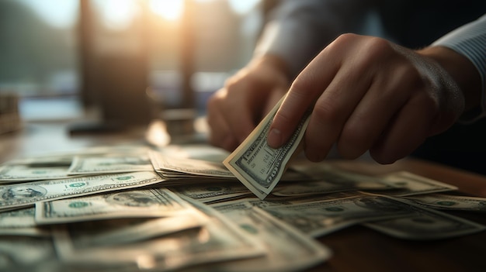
the scattered banknote located at (112, 207) camera depth = 15.4 in
the dollar bill held in hand located at (264, 156) distance from lens = 18.1 in
